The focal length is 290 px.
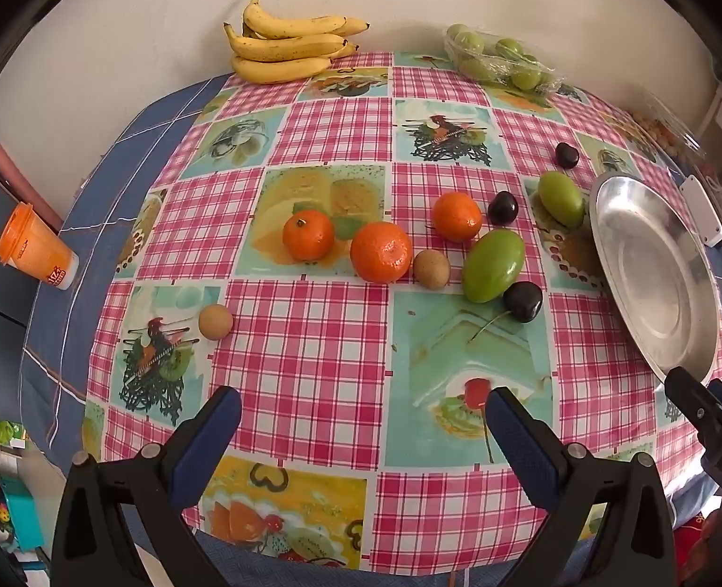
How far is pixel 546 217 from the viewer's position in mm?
213

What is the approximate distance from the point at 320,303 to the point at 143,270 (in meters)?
0.193

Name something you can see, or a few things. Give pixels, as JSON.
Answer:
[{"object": "orange cup", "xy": [34, 248]}, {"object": "empty metal plate", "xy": [654, 284]}]

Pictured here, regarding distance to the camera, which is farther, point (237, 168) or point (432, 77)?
point (432, 77)

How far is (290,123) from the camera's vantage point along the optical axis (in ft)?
0.943

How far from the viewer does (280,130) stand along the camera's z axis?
0.932 ft

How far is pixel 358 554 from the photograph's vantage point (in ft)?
0.406

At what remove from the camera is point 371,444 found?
0.514 feet

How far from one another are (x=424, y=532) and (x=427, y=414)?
0.078 meters

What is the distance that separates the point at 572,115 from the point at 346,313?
43.3cm

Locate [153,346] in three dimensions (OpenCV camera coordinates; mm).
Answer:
(-174, 42, 194)

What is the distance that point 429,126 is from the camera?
0.268m

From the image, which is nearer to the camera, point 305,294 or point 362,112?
point 305,294

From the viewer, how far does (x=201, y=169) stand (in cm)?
27.3

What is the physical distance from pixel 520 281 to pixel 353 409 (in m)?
0.138

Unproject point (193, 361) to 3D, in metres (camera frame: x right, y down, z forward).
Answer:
(-0.126, 0.050, 0.187)

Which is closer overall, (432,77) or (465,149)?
(465,149)

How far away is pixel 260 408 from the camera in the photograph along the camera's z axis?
170 mm
